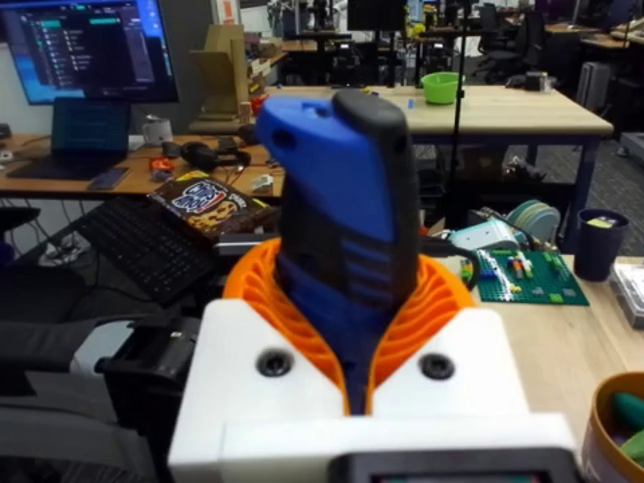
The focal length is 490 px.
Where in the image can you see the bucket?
(604, 416)

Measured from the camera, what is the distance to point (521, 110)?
2386 mm

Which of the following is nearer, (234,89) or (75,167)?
(75,167)

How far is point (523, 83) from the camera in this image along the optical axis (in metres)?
2.879

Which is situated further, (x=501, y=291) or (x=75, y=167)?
(x=75, y=167)

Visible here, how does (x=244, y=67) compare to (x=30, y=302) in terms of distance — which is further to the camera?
(x=244, y=67)

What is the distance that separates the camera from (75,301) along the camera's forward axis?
1701mm

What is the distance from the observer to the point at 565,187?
2150 mm

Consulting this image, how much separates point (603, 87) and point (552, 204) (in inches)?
133.19

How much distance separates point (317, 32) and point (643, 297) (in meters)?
4.031

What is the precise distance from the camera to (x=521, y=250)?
2.981 feet

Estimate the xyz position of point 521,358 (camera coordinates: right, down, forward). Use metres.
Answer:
(0.261, 0.154, 0.636)

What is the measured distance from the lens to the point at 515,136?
2.156 meters

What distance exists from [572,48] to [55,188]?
5.490 meters

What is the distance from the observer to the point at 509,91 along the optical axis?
9.156ft

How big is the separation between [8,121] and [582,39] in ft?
16.968

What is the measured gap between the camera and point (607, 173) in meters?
3.693

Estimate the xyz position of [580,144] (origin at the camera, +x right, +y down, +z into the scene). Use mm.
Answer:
(1153, -435, 2141)

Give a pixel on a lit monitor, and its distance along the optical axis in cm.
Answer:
[87, 48], 180.8 cm
